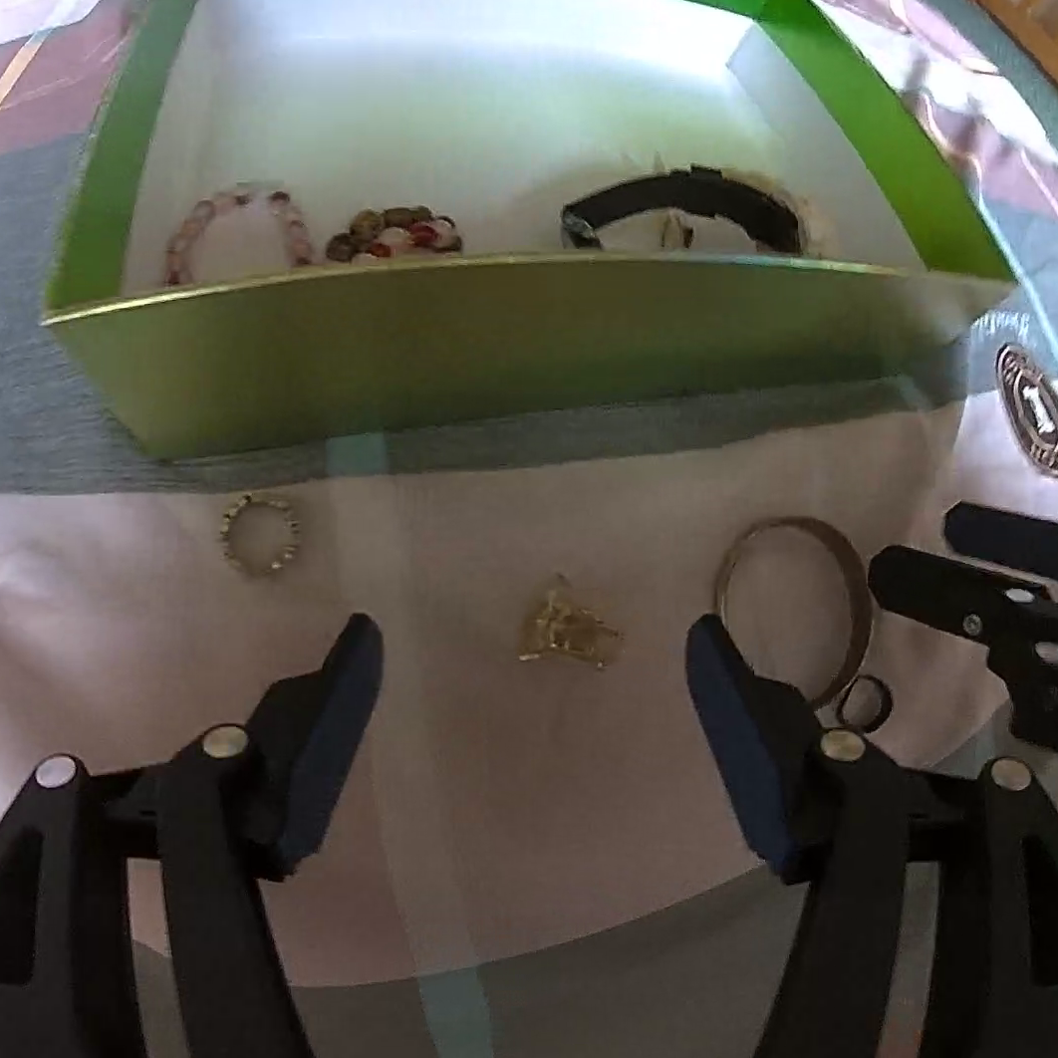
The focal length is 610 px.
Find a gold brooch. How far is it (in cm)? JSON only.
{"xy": [561, 628], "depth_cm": 15.7}
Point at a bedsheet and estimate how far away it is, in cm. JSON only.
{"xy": [533, 925], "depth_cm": 12.6}
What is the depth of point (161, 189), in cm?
15.2
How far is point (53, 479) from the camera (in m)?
0.135
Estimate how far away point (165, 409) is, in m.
0.122
